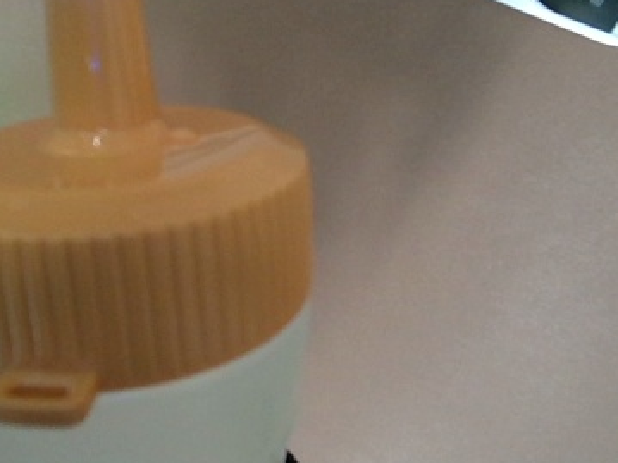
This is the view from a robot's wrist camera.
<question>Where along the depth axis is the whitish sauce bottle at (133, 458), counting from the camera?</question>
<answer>3.4 in.</answer>
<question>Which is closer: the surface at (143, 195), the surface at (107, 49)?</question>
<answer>The surface at (143, 195).</answer>
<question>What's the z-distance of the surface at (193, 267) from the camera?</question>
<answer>3.2 in.</answer>
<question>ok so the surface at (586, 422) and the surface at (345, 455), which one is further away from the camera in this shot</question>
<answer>The surface at (345, 455).</answer>
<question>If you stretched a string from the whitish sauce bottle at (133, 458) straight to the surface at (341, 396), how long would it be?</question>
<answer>13.3 in.</answer>
